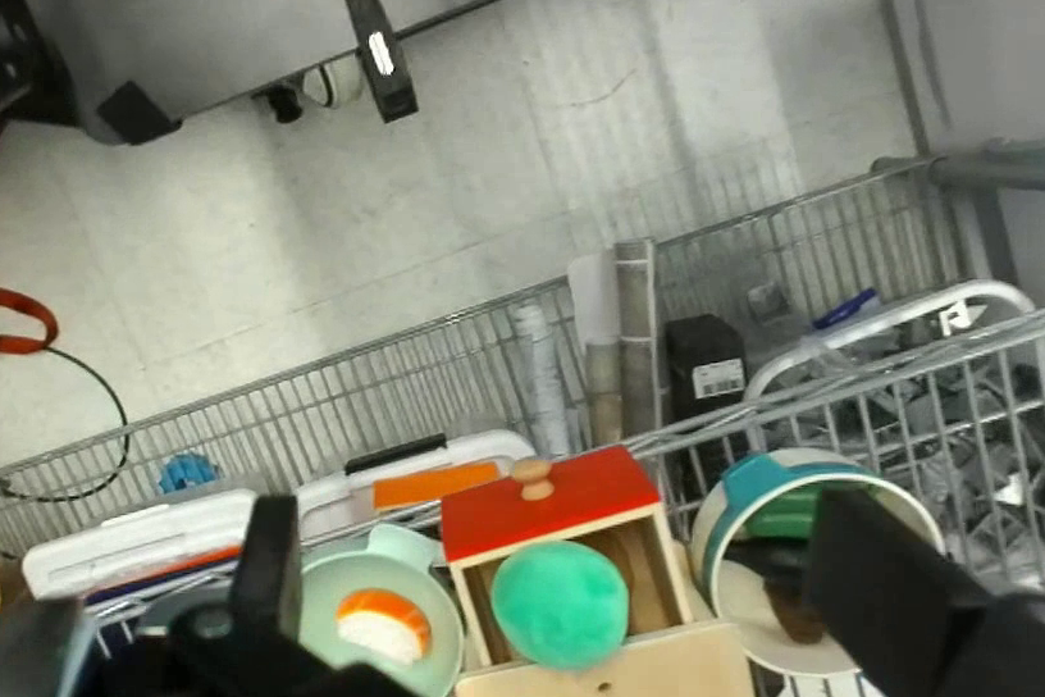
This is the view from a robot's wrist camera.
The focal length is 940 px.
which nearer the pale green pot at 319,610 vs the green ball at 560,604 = the green ball
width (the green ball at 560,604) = 6.7 cm
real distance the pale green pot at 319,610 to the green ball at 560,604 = 17.9 cm
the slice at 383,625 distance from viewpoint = 56.9 cm
